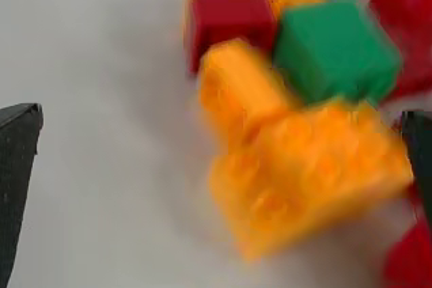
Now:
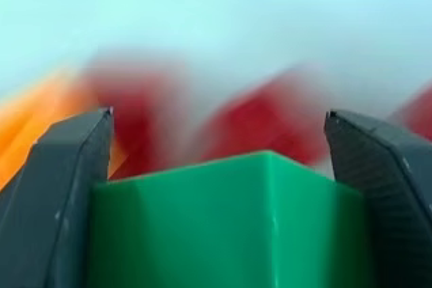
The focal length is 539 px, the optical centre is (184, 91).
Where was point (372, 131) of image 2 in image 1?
on the gripper
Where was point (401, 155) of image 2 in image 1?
on the gripper
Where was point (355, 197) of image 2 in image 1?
on the gripper
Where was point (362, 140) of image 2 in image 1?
on the gripper
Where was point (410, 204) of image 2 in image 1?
on the gripper
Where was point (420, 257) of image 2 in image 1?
on the gripper
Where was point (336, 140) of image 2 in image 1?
on the gripper
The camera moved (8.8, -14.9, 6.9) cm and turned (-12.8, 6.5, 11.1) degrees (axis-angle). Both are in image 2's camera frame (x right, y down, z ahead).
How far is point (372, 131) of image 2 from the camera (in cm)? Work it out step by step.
Match in image 1: it moves with the camera, so can't triangulate
Depth by eye ≈ 8.4 cm
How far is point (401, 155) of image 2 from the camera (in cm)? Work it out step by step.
Match in image 1: it moves with the camera, so can't triangulate
Depth by eye ≈ 7.5 cm
